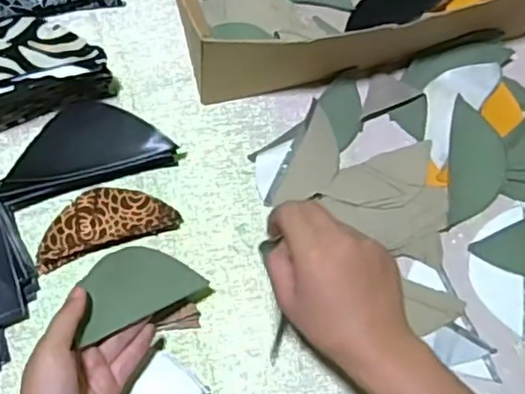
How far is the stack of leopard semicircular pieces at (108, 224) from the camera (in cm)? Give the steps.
Endpoints: (36, 260), (179, 211)
Real size: about 12.6 cm
Size in the image = sqrt((179 - 36)^2 + (260 - 211)^2) = 151 px
Focal length: about 650 px
Depth = focal length * real size / size in the image = 650 * 12.6 / 151 = 54.2 cm
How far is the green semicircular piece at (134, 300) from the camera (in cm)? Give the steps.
Endpoints: (76, 337), (213, 290)
Real size: about 10.7 cm
Size in the image = sqrt((213 - 76)^2 + (337 - 290)^2) = 145 px
Depth = focal length * real size / size in the image = 650 * 10.7 / 145 = 48.0 cm
